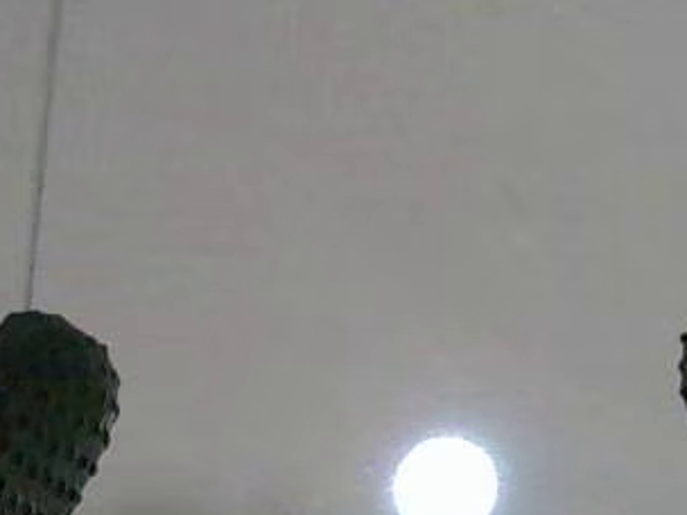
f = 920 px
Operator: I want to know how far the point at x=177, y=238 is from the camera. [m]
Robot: In camera coordinates, the point at x=177, y=238 has a depth of 0.67 m.
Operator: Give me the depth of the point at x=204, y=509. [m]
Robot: The estimated depth of the point at x=204, y=509 from the camera is 0.61 m.
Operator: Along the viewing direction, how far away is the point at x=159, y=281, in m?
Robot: The distance from the camera to the point at x=159, y=281 is 0.66 m.
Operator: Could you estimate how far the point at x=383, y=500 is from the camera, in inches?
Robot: The point at x=383, y=500 is at a depth of 24 in.
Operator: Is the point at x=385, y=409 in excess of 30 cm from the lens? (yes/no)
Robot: Yes
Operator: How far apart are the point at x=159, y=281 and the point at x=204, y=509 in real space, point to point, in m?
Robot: The distance from the point at x=159, y=281 to the point at x=204, y=509 is 0.16 m.
